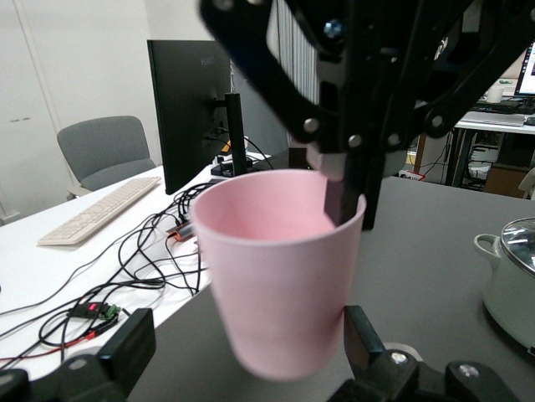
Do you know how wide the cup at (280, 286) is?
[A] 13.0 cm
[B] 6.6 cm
B
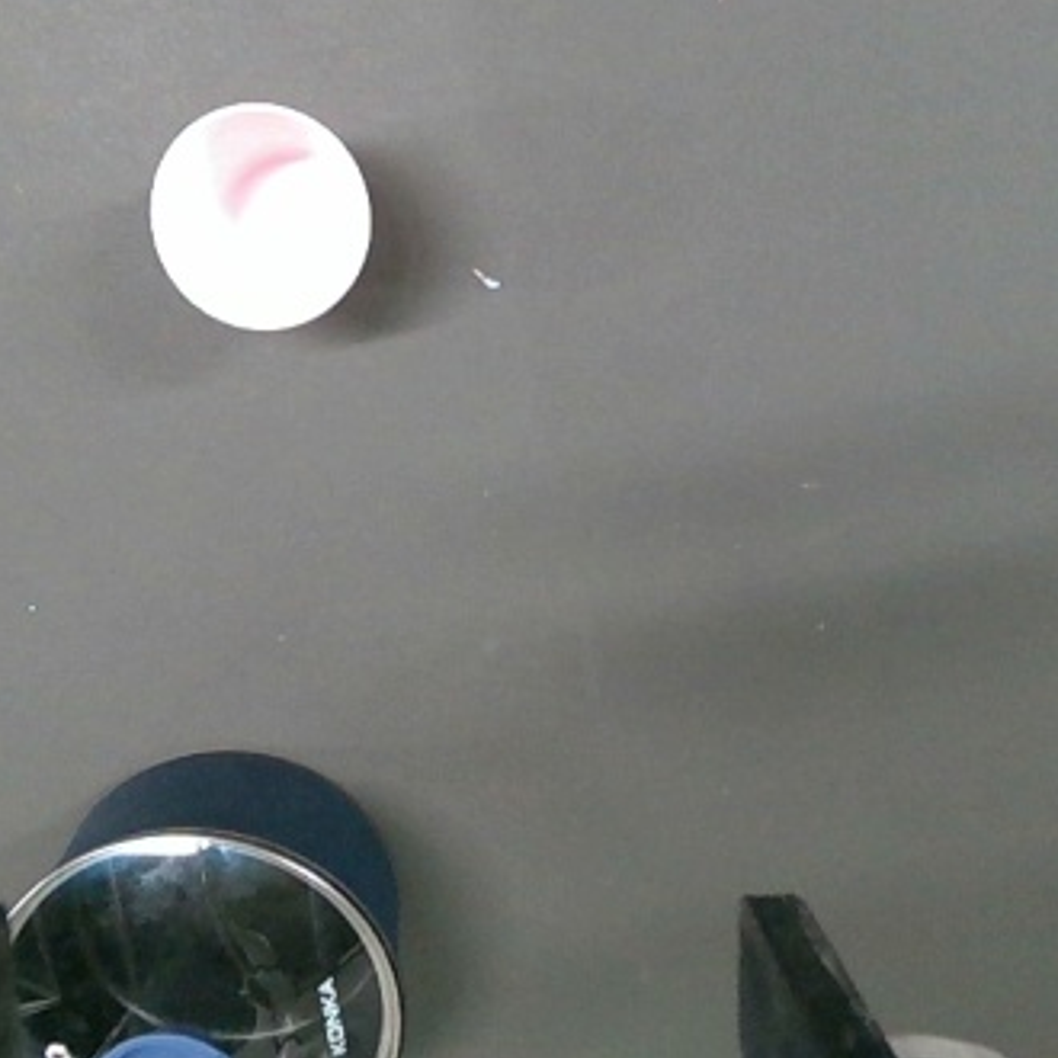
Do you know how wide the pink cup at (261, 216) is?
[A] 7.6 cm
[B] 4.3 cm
A
